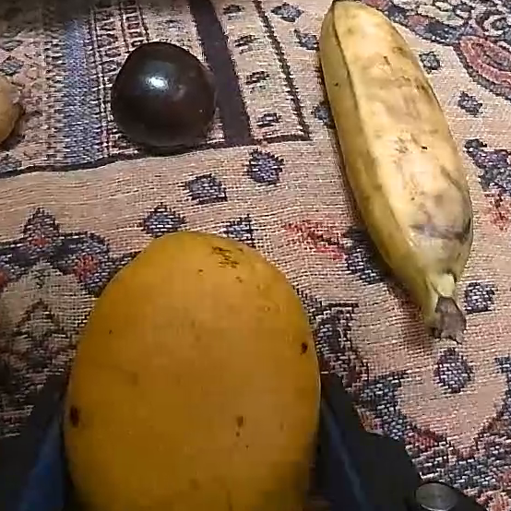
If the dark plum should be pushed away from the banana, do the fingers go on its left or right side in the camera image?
Right

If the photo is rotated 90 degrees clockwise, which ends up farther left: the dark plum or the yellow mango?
The yellow mango

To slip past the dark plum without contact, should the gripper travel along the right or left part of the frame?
Right

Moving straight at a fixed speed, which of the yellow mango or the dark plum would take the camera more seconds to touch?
The dark plum

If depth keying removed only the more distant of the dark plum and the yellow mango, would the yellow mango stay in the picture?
Yes

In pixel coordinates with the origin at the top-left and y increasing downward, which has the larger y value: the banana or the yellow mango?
The yellow mango

